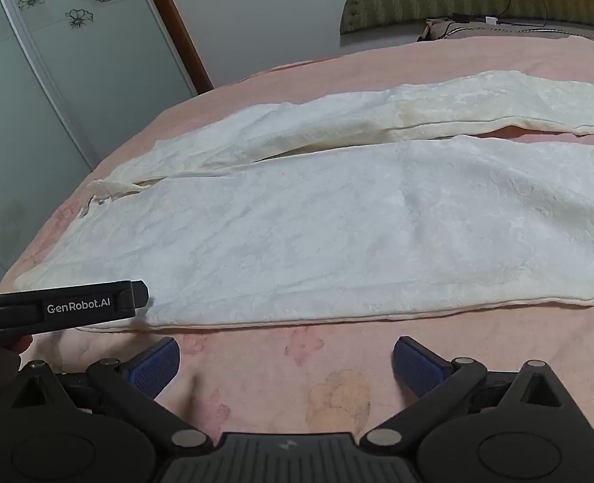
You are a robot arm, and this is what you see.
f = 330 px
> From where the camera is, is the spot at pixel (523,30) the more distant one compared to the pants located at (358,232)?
yes
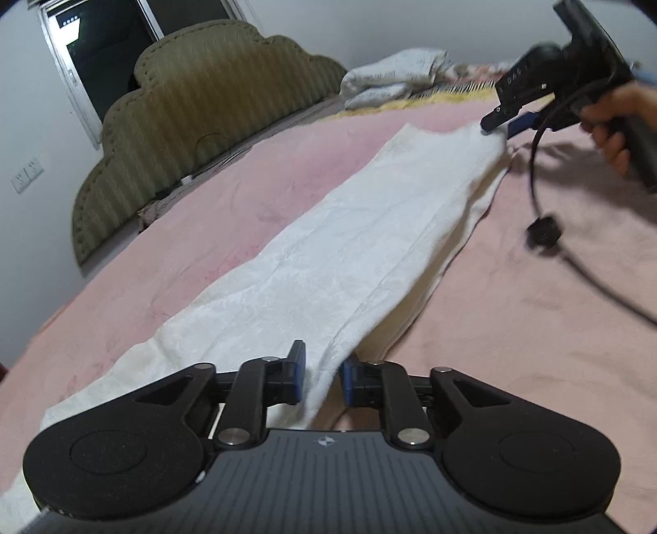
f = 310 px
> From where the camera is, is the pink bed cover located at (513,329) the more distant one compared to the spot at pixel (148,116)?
no
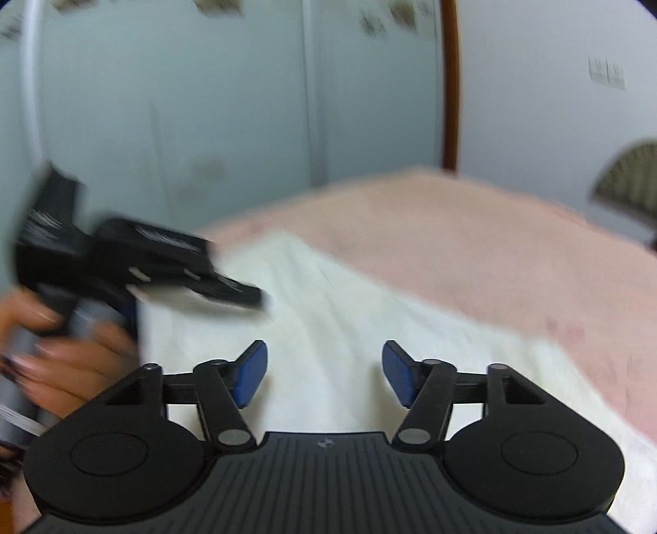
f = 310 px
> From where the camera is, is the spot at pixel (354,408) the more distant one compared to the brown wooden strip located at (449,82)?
no
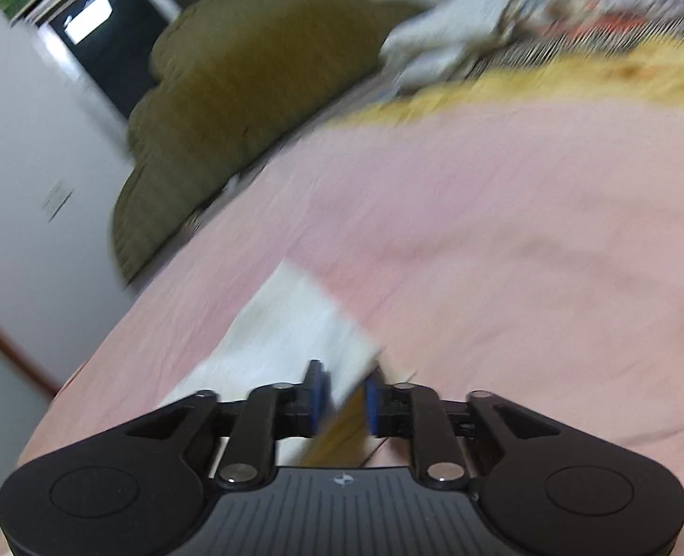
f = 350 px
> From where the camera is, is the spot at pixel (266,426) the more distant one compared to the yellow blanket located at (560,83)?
no
